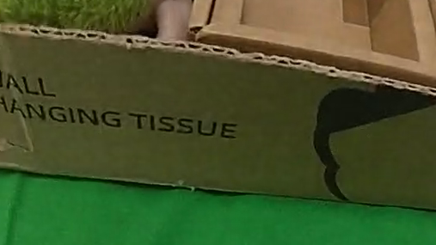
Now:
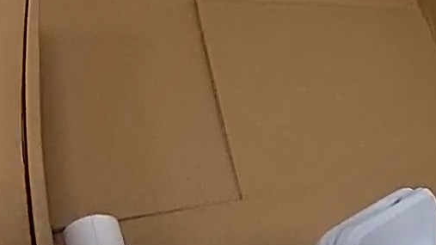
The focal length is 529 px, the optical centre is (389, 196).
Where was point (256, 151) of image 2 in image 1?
out of view
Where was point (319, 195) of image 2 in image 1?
out of view
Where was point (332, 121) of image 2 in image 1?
out of view
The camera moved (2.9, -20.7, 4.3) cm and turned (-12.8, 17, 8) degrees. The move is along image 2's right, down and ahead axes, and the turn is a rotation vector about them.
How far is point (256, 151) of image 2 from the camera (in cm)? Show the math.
In image 1: out of view, so can't triangulate
Depth ≈ 25.9 cm
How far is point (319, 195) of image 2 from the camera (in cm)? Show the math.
In image 1: out of view, so can't triangulate
Depth ≈ 26.8 cm
